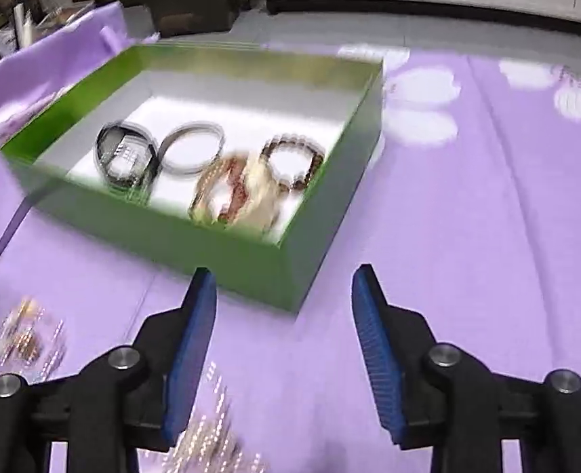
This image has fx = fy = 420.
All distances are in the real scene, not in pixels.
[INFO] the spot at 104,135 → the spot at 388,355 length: 35.7 centimetres
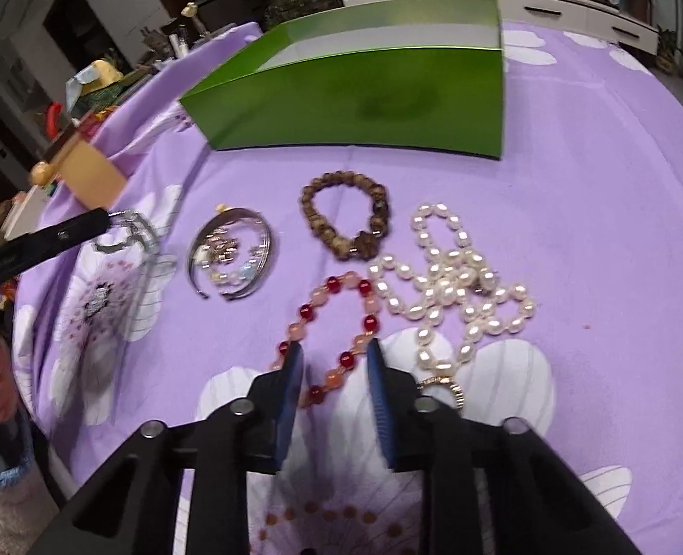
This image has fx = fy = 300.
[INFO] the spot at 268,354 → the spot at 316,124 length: 16.0 centimetres
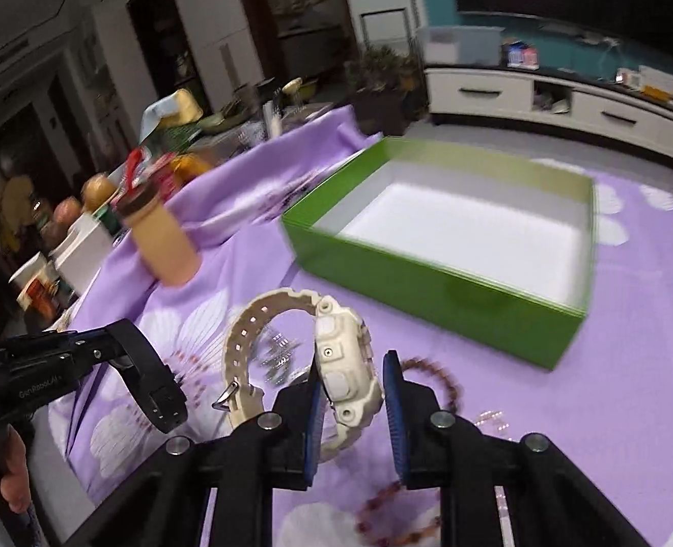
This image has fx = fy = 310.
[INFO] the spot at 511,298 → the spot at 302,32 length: 345.8 centimetres
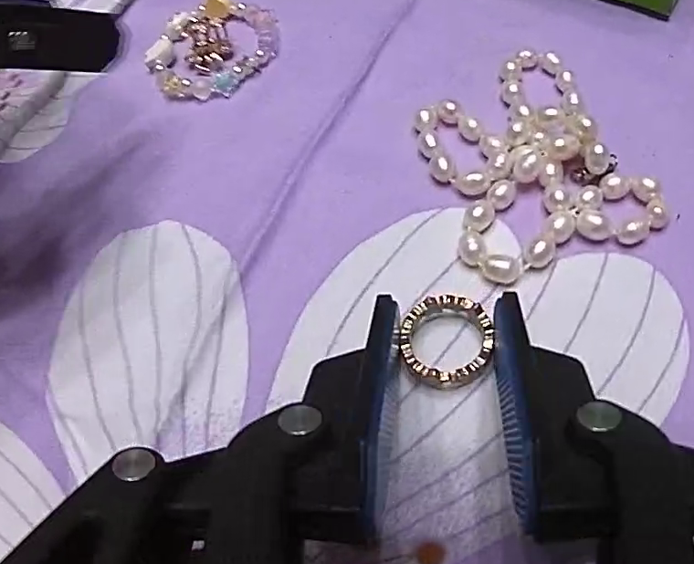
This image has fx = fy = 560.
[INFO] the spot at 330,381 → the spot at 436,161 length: 8.5 centimetres
